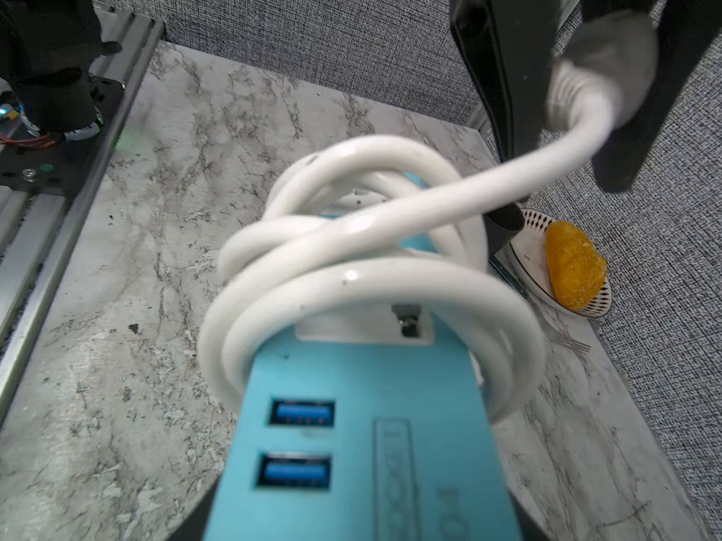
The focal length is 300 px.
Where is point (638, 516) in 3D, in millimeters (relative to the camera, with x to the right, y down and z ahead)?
(340, 281, 378)

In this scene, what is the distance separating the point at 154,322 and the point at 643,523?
600 millimetres

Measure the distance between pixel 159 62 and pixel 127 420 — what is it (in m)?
0.523

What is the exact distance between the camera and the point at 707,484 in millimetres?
388

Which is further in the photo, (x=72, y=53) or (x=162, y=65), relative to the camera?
(x=162, y=65)

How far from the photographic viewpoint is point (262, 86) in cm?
56.9

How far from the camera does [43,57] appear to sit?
273mm

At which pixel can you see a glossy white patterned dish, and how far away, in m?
(529,254), 0.558 m

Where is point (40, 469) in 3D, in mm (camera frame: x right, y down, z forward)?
(-225, 131, 214)

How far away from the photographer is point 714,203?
42.2 cm

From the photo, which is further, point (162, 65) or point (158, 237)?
point (162, 65)

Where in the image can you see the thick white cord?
(359,224)

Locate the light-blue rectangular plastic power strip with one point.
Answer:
[359,374]

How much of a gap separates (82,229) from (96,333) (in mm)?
114

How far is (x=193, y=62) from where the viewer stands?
52.8cm

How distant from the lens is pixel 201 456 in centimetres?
25.1

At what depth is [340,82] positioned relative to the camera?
688 millimetres

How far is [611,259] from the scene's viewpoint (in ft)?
1.707

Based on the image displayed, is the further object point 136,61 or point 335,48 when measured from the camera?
point 335,48

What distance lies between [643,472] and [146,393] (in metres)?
0.606
